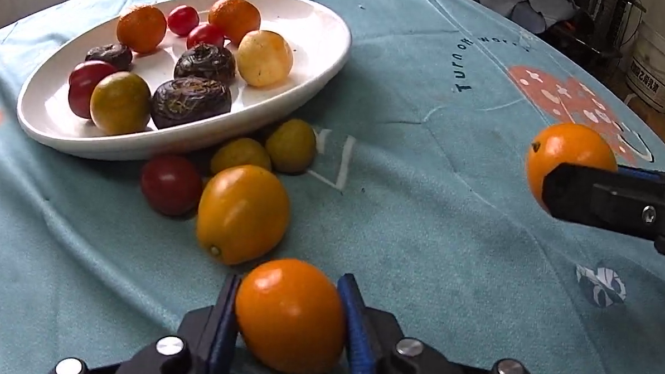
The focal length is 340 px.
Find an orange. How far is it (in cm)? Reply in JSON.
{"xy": [289, 312], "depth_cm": 9.4}
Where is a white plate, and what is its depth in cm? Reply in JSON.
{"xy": [317, 35], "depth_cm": 25.8}
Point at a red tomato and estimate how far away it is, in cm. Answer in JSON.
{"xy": [171, 187], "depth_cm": 14.9}
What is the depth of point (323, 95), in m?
0.219
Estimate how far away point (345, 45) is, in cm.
20.2
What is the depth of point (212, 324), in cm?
9.0
